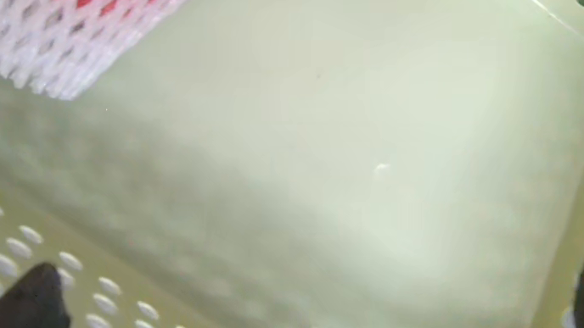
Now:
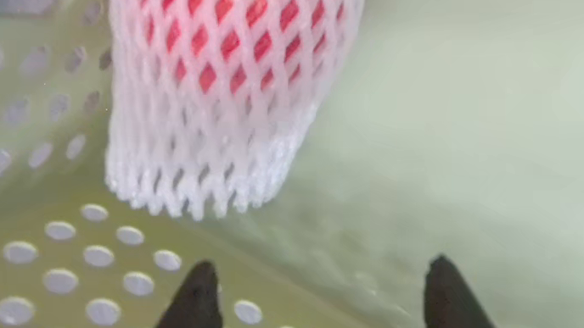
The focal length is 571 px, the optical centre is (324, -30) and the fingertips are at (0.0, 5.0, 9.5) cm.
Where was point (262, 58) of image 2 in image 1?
out of view
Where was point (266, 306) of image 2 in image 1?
[7, 209]
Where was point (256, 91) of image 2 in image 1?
out of view
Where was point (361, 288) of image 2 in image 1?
[95, 208]
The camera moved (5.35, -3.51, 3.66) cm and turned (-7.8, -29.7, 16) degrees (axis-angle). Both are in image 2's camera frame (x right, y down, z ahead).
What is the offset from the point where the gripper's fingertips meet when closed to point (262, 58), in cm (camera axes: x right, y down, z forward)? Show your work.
Same point in image 1: out of view, so can't triangulate
Depth: about 14.8 cm
Right of the camera: about -1.6 cm
Down from the camera: about 2.1 cm
From the fingertips = (right, down, depth) - fingertips = (-1.6, 2.1, 14.8) - (0.0, 5.0, 9.5) = (-1.6, -2.9, 5.3) cm
Would closing now pinch that exact spot? no
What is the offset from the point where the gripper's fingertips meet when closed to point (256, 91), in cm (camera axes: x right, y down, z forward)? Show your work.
Same point in image 1: out of view, so can't triangulate
Depth: about 15.1 cm
Right of the camera: about -1.8 cm
Down from the camera: about 3.0 cm
From the fingertips = (right, down, depth) - fingertips = (-1.8, 3.0, 15.1) - (0.0, 5.0, 9.5) = (-1.8, -2.0, 5.6) cm
Would closing now pinch that exact spot? no
